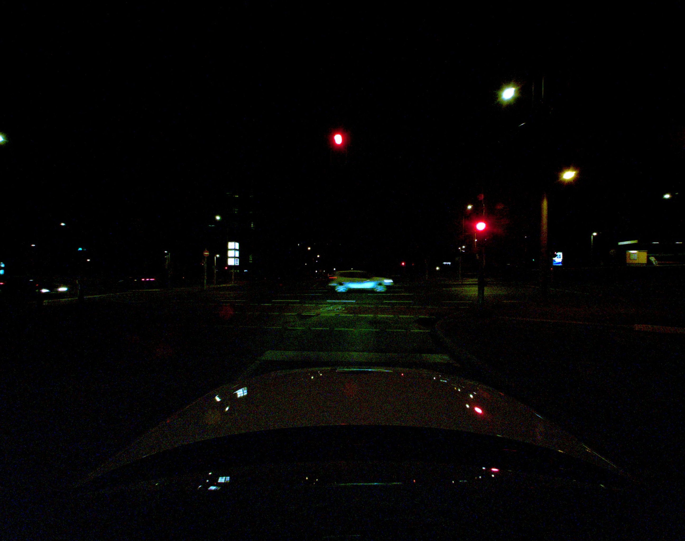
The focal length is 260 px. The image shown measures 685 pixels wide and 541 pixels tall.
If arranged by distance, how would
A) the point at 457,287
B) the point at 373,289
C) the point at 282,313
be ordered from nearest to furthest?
1. the point at 282,313
2. the point at 373,289
3. the point at 457,287

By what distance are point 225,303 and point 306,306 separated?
4.47 m

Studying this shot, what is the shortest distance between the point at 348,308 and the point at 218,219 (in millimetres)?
59536

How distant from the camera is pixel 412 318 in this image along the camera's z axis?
28.0 ft

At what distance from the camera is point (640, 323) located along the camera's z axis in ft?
20.8

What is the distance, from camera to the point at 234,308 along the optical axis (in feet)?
35.5

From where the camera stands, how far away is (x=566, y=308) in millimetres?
9055

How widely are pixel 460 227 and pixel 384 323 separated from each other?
46.4 m

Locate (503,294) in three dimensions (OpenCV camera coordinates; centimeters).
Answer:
(946, 153, 1548)

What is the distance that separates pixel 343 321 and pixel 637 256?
43197 millimetres

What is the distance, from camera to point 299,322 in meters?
7.90

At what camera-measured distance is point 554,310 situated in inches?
348

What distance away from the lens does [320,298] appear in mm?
14360

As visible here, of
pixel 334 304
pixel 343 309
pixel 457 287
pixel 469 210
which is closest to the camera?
pixel 343 309

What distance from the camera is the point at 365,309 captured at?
1034cm

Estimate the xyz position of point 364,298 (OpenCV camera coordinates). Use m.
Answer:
(0.97, 1.67, 14.70)

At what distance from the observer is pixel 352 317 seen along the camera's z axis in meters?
8.56

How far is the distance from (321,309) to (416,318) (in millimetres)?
3825

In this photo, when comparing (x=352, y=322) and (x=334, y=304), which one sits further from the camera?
(x=334, y=304)

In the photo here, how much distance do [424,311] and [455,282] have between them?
60.4 feet

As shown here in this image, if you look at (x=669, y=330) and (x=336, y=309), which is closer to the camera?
(x=669, y=330)

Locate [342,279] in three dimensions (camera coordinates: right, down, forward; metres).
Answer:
(-0.31, 0.73, 17.99)

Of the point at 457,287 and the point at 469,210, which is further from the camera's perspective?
the point at 469,210
